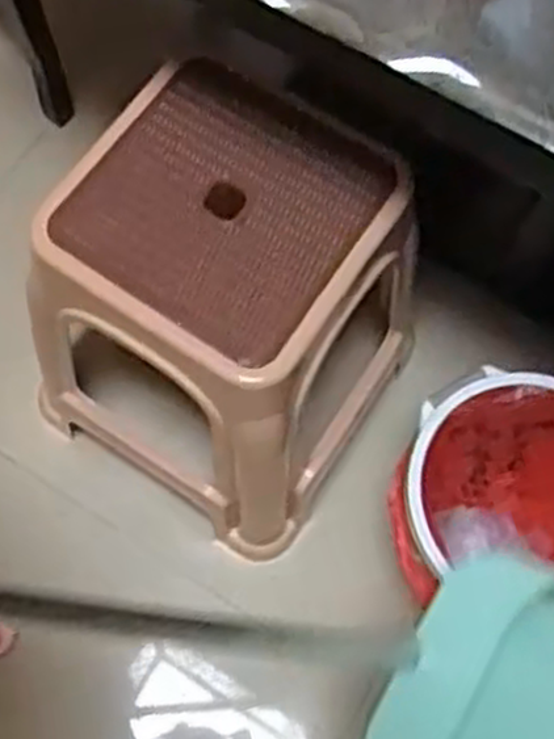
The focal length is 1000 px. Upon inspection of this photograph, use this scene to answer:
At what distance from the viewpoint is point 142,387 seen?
4.257ft

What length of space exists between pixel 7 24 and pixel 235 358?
34.37 inches

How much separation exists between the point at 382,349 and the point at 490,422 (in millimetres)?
177

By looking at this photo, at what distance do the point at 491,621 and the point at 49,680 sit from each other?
0.614m

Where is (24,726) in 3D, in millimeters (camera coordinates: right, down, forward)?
(-287, 401, 1203)

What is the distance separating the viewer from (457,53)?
25.38 inches

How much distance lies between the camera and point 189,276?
916 millimetres

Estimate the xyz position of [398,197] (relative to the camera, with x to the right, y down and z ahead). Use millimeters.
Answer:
(111, -158, 902)

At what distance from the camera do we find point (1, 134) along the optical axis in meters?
1.577

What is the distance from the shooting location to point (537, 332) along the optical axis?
131.5 cm

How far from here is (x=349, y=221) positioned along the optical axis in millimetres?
912

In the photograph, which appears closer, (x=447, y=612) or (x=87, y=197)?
(x=447, y=612)

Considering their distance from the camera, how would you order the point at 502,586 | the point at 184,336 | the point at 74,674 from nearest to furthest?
the point at 502,586
the point at 184,336
the point at 74,674

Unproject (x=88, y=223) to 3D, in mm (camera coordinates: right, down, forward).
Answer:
(-175, -137, 924)

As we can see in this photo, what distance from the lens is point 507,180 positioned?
3.856ft

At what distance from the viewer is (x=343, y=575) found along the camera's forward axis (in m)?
1.292

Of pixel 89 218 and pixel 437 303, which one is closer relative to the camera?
pixel 89 218

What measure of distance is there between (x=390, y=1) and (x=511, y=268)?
67.9 centimetres

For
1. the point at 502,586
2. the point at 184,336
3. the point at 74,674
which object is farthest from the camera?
the point at 74,674

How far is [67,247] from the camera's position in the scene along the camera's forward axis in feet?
3.029

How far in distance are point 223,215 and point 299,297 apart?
109 millimetres

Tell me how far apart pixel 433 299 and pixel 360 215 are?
0.426m
